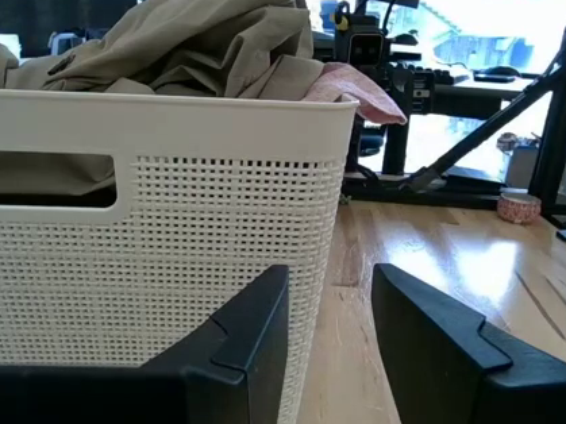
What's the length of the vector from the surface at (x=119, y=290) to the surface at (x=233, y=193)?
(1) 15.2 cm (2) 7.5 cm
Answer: 2
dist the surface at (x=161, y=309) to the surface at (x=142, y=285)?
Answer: 1.6 cm
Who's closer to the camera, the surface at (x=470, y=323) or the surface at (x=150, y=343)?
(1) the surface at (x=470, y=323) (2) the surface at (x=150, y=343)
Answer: 1
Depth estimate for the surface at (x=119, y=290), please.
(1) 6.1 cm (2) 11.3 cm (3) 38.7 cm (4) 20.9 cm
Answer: 4
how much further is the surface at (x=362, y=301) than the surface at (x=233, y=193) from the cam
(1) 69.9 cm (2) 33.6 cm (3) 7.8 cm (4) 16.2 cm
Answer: 2
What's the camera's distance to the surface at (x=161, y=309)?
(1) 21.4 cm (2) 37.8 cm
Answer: 1
